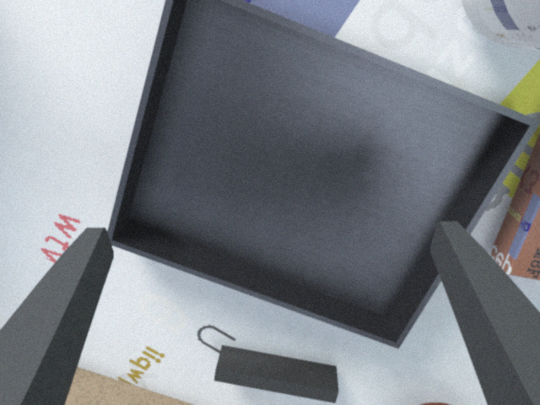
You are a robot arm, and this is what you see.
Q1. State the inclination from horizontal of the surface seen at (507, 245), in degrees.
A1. 90

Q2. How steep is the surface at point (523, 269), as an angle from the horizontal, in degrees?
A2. 0

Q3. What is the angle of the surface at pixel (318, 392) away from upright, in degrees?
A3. 89

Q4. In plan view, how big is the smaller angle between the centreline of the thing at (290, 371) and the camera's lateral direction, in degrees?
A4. 9

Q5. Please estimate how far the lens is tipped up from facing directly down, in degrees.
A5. 22

